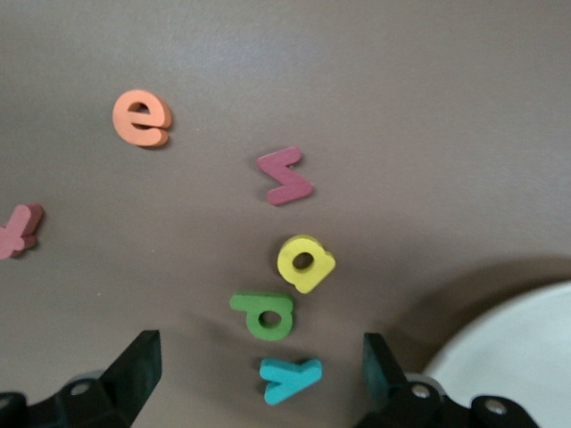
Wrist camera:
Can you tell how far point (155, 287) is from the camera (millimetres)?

185

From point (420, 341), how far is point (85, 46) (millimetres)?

228

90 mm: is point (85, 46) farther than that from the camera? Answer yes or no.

Yes.

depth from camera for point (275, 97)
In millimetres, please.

168

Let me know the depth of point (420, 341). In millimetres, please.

185

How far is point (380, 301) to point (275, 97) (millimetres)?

118

